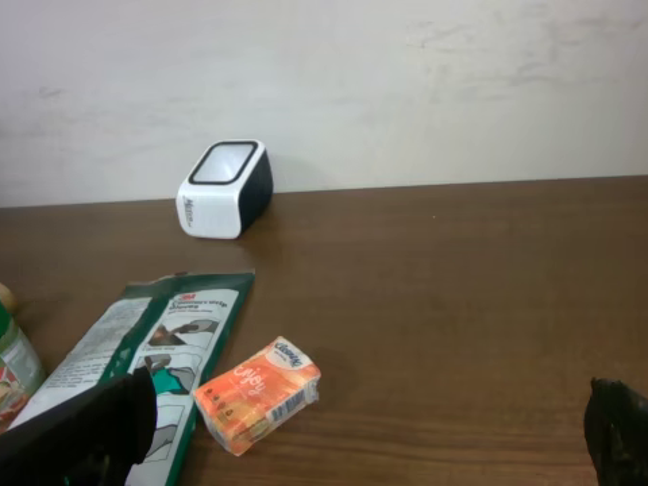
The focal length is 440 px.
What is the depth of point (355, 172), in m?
0.626
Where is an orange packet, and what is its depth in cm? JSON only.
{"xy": [247, 400], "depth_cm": 28.2}
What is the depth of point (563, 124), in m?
0.559
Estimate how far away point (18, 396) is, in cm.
32.4
